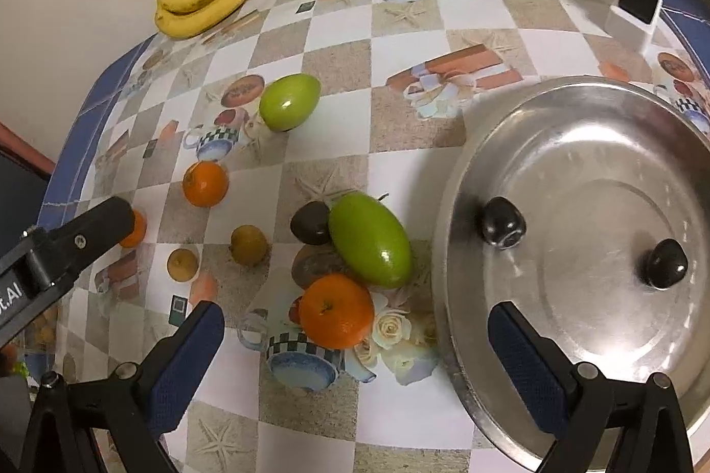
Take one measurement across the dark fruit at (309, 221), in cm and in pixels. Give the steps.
Real size: about 2.7 cm
Opposite edges: (309, 202), (311, 245)
Size in pixels = sqrt((311 - 309)^2 + (245 - 202)^2) = 43 px
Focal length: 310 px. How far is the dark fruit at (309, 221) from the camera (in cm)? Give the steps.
Distance from the camera = focal length * real size / size in pixels = 310 * 2.7 / 43 = 19.5 cm
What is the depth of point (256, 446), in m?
0.159
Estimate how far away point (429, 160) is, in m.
0.196
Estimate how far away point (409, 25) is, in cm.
24.5
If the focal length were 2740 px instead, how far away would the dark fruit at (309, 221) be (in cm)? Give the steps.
Distance from the camera = focal length * real size / size in pixels = 2740 * 2.7 / 43 = 172.0 cm
